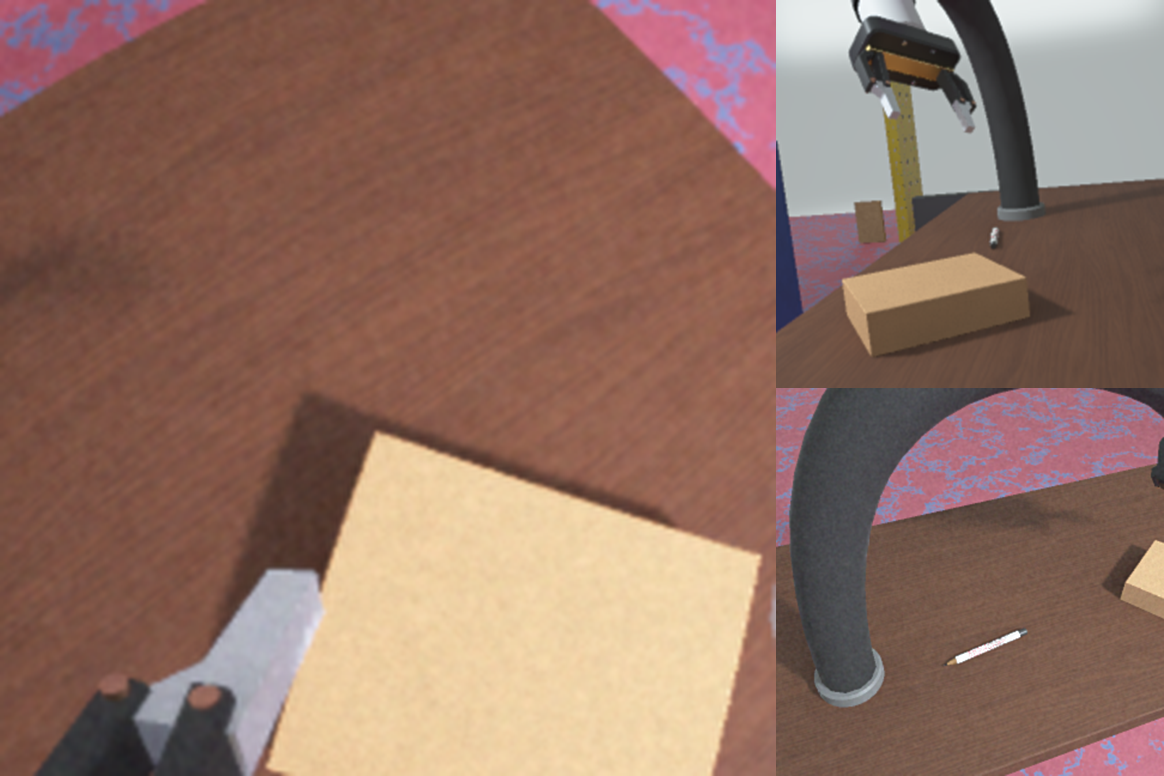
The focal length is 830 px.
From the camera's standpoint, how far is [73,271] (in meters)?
0.36

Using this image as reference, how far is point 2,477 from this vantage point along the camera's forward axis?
0.33 m

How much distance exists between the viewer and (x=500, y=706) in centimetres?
26.6

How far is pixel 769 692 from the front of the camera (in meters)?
0.30

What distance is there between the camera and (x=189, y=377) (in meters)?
0.35

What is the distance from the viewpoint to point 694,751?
258 millimetres

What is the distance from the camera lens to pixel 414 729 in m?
0.26
